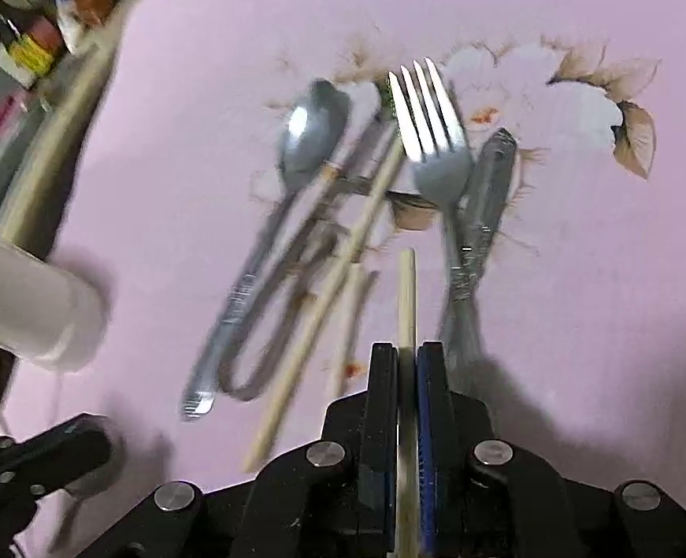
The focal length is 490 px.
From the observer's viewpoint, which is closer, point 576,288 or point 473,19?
point 576,288

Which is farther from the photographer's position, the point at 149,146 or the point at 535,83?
the point at 149,146

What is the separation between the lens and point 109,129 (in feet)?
1.217

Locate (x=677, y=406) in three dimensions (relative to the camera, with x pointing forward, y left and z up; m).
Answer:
(0.105, -0.088, -0.037)

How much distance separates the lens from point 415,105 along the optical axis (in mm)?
201

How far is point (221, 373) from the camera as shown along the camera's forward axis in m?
0.198

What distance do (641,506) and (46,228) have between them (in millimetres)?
577

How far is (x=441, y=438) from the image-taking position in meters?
0.088

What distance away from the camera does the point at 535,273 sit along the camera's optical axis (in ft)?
0.471

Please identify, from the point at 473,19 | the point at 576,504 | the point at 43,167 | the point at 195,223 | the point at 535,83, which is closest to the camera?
the point at 576,504

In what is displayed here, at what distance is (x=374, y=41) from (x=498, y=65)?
3.22 inches

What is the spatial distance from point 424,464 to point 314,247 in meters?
0.129

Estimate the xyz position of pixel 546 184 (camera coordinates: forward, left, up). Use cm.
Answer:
(15.4, -7.0, 3.2)

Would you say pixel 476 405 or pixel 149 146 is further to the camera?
pixel 149 146

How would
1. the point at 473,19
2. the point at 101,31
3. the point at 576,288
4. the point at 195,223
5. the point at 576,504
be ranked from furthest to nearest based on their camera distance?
the point at 101,31 > the point at 195,223 > the point at 473,19 > the point at 576,288 > the point at 576,504

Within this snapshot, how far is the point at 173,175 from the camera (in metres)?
0.293

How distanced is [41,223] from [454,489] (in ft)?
1.789

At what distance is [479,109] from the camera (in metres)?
0.183

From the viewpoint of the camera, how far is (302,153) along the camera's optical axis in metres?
0.217

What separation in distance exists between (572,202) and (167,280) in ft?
0.669

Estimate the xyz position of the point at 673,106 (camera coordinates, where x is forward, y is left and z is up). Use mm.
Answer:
(133, -115, 59)

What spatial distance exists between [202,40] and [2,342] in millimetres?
260

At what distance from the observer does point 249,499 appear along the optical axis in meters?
0.072
